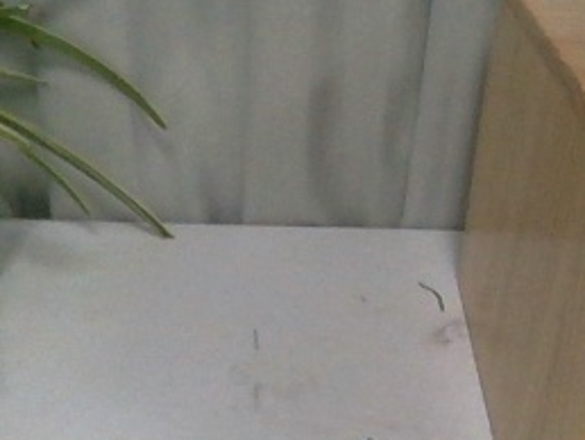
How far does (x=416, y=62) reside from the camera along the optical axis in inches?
23.95

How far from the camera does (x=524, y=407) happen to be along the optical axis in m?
0.425

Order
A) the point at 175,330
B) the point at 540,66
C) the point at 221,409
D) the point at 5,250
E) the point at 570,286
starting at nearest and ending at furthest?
the point at 570,286 → the point at 540,66 → the point at 221,409 → the point at 175,330 → the point at 5,250

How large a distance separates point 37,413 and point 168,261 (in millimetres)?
169

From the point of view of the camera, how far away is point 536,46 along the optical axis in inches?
17.12

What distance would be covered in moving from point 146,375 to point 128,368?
0.013 meters

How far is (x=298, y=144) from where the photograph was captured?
64.7cm

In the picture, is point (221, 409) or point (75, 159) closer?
point (221, 409)

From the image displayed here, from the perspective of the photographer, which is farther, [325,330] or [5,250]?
[5,250]

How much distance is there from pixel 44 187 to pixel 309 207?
196 millimetres

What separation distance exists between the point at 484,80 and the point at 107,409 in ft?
1.043

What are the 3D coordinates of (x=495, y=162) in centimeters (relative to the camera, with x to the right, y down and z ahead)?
(11.4, -3.2, 51.1)

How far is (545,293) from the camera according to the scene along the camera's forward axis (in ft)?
1.303

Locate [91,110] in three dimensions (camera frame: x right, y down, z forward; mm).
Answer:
(-138, -75, 627)

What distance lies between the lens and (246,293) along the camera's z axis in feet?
1.985

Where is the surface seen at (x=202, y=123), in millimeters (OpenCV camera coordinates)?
(-63, -67, 640)

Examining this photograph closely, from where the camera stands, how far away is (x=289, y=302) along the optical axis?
1.966 ft

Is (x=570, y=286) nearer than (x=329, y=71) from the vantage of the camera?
Yes

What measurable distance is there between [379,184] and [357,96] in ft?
0.246

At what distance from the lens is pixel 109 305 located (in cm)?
58.7

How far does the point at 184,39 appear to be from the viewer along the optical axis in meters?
0.606

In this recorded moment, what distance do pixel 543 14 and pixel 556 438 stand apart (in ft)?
0.679

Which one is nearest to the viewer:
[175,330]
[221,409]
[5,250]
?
[221,409]
